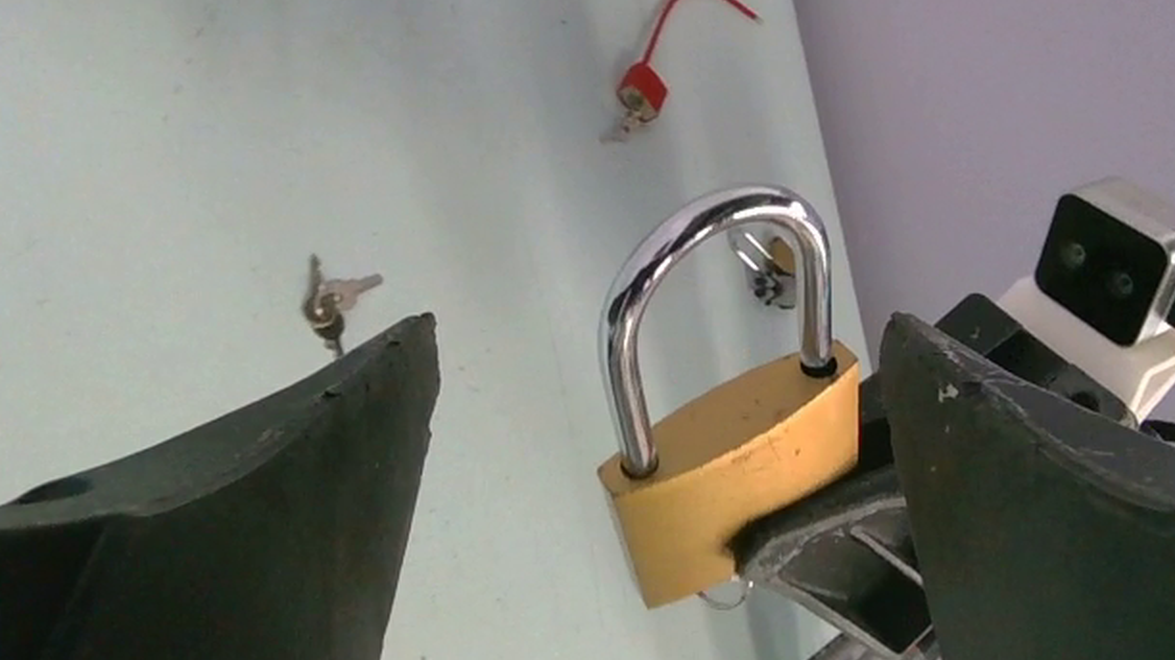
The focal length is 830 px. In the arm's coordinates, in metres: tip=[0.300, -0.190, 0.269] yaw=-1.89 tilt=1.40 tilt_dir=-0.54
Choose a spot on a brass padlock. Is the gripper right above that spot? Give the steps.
Brass padlock: at (755, 442)
Going straight down, the gripper lands at: (110, 471)
Offset right in the image ~ 0.046 m
Offset up in the image ~ -0.012 m (measured parallel to the ground, though from here the point appears above the landing spot)
Image right, in the arm's axes = (cos(yaw), sin(yaw)) = (cos(-1.89), sin(-1.89)) = (-0.314, -0.949)
Image up, in the arm's axes = (-sin(yaw), cos(yaw)) = (0.949, -0.314)
Move = offset right * image right + offset up * image up = 0.046 * (-0.314, -0.949) + (-0.012) * (0.949, -0.314) = (-0.026, -0.040) m
New position = tip + move = (0.300, -0.190) + (-0.026, -0.040) = (0.274, -0.230) m
Length of the move = sqrt((-0.026)**2 + (-0.040)**2) = 0.048 m
Lined up (within 0.02 m)? 0.048 >= 0.02, so no
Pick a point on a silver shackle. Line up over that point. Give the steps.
Silver shackle: at (726, 210)
Going straight down, the gripper lands at: (110, 471)
Offset right in the image ~ 0.011 m
Offset up in the image ~ 0.027 m
Image right, in the arm's axes = (cos(yaw), sin(yaw)) = (cos(-1.89), sin(-1.89)) = (-0.314, -0.949)
Image up, in the arm's axes = (-sin(yaw), cos(yaw)) = (0.949, -0.314)
Move = offset right * image right + offset up * image up = 0.011 * (-0.314, -0.949) + 0.027 * (0.949, -0.314) = (0.022, -0.019) m
New position = tip + move = (0.300, -0.190) + (0.022, -0.019) = (0.322, -0.209) m
Length of the move = sqrt(0.022**2 + (-0.019)**2) = 0.029 m
Already lined up (within 0.02 m)? 0.029 >= 0.02, so no
